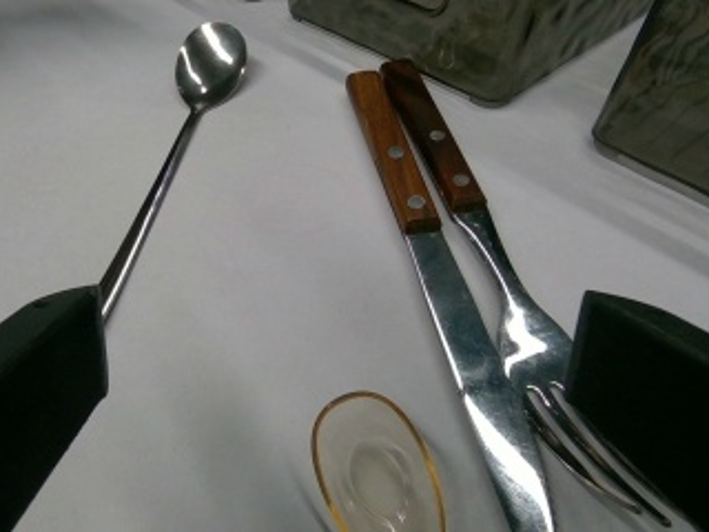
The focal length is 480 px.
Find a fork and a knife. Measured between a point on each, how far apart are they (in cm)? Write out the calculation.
Fork: at (535, 346), depth ≈ 13.5 cm
Knife: at (486, 393), depth ≈ 12.8 cm
Gap in the image plane ≈ 2.0 cm
Depth gap = 13.5 - 12.8 = 0.7 cm
Total distance = √(gap in the image plane² + depth gap²) = √(2.0² + 0.7²) = 2.1 cm
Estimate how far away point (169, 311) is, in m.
0.159
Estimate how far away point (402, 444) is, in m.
0.123
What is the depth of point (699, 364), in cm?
6.3
